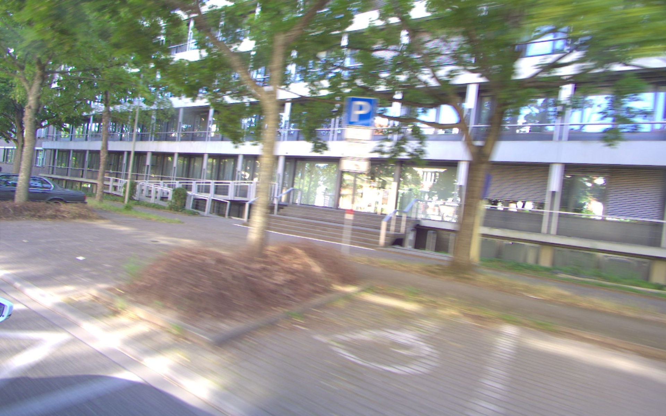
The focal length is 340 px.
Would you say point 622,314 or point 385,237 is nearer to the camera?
point 622,314

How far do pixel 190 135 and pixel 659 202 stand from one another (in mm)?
29761

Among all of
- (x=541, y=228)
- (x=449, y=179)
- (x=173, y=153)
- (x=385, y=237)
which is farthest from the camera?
(x=173, y=153)

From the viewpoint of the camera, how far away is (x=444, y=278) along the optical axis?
7.91 m

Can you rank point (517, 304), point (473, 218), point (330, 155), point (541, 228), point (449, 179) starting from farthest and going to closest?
1. point (330, 155)
2. point (449, 179)
3. point (541, 228)
4. point (473, 218)
5. point (517, 304)

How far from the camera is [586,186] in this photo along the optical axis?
14.7m

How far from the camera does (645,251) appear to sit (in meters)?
12.6

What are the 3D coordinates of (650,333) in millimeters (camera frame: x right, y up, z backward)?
(4941, -1744, -5354)

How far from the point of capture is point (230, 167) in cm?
2618

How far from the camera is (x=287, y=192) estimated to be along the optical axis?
65.0ft

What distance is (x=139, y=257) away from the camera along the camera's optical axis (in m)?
6.94

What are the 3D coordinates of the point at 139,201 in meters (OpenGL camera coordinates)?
(-12.88, 0.98, -22.68)

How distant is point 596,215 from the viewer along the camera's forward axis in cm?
1644

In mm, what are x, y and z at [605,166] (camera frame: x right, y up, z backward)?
(11269, 2021, -14228)

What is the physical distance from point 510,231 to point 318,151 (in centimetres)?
915

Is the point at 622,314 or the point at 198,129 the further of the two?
the point at 198,129

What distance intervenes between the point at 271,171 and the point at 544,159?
13.3 meters

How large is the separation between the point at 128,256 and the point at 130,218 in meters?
8.14

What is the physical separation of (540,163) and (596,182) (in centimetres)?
250

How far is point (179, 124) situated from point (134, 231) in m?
20.0

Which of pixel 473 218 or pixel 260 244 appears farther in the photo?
pixel 473 218

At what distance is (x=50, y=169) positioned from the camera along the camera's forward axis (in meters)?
42.9

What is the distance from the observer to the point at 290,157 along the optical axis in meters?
23.0
